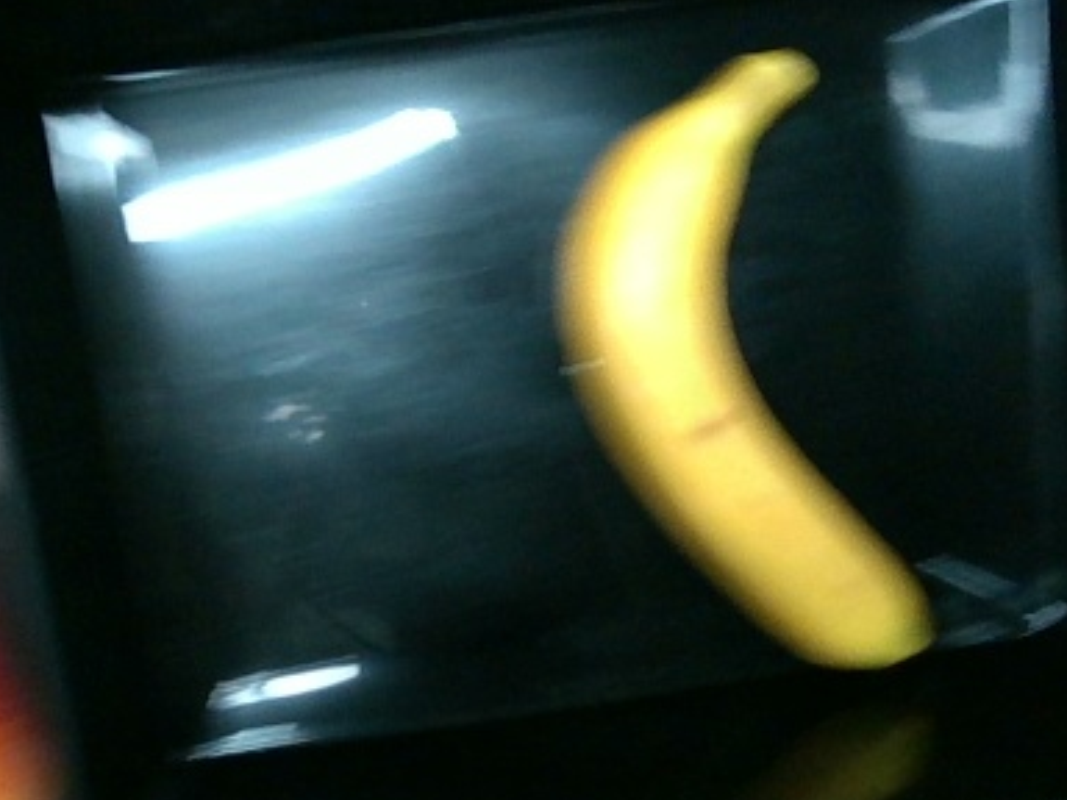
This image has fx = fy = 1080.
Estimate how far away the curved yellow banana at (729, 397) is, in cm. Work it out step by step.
True size: about 17.0 cm
Edge pixels: (668, 109), (781, 641)
Size in the image = sqrt((781 - 668)^2 + (641 - 109)^2) = 544 px
Depth = focal length * true size / size in the image = 1080 * 17.0 / 544 = 33.8 cm
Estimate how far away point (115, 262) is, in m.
0.332
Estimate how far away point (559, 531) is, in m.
0.354
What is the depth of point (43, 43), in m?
0.284
